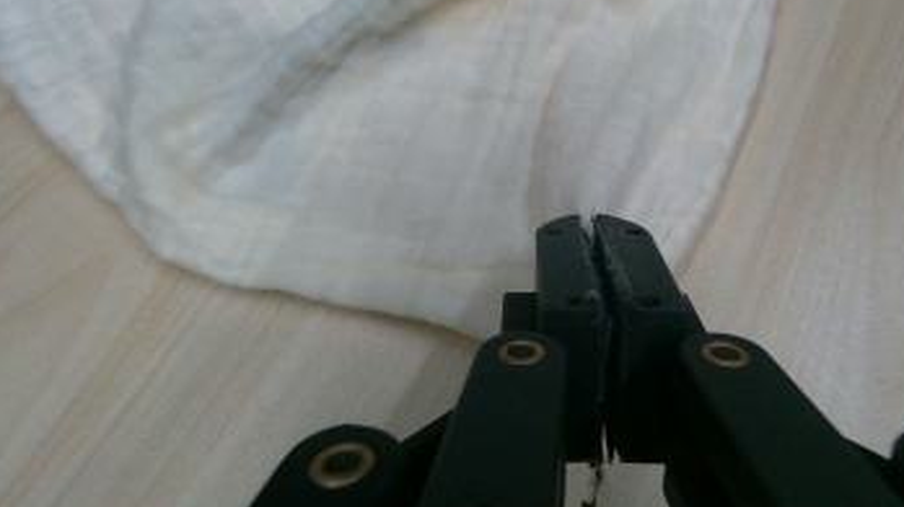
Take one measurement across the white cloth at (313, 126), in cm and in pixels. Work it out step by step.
Physical span ≈ 17.9 cm
Opposite edges: (40, 126), (739, 126)
Apparent span = 739 - 40 = 699 px
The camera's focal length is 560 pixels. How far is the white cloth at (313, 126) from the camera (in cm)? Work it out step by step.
Distance = focal length · physical span / apparent span = 560 · 17.9 / 699 = 14.3 cm
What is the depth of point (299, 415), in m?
0.115
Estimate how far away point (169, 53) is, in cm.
15.1
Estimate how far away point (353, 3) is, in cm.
15.6
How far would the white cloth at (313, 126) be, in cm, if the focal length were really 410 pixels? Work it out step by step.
Distance = focal length · physical span / apparent span = 410 · 17.9 / 699 = 10.5 cm
